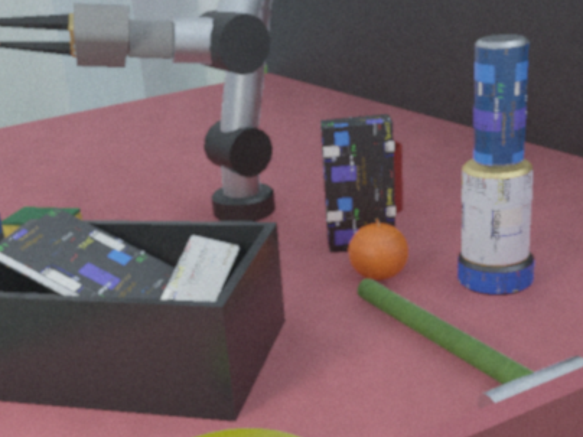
Checking the hammer near [465, 345] against the box near [357, 176], the one with less depth is the hammer.
Of the can near [500, 100] and the point at [68, 342], the shallower in depth is the point at [68, 342].
The distance from the camera to the card near [201, 270] is 86 cm.
The range from the camera to the point at [435, 271] is 104 cm.
